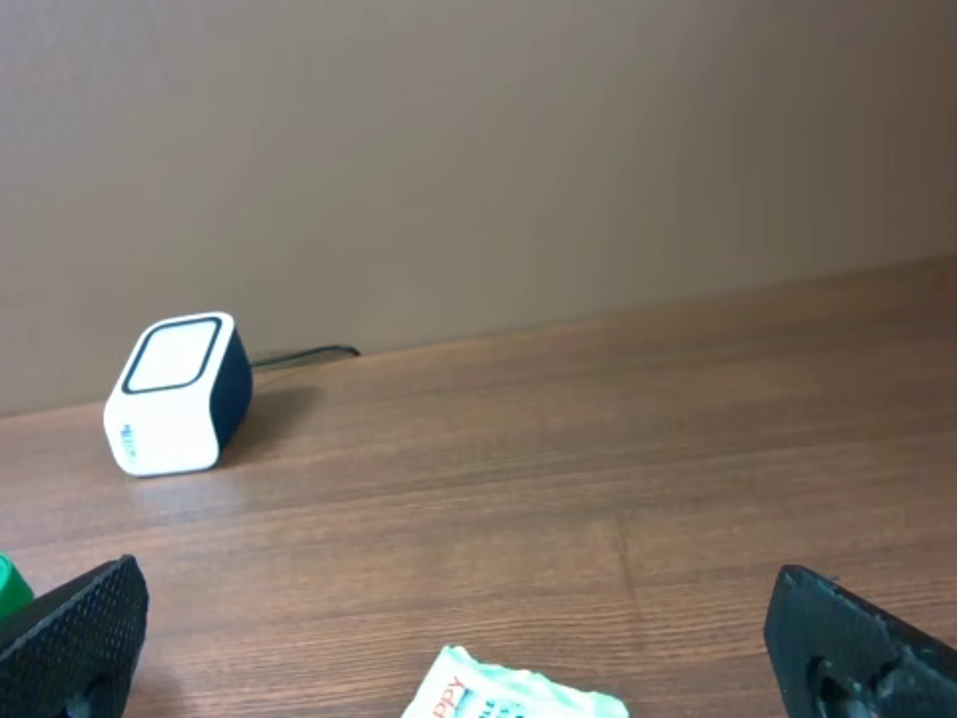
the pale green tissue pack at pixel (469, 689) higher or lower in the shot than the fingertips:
lower
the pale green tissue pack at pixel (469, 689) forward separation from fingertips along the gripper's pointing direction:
0.11 m
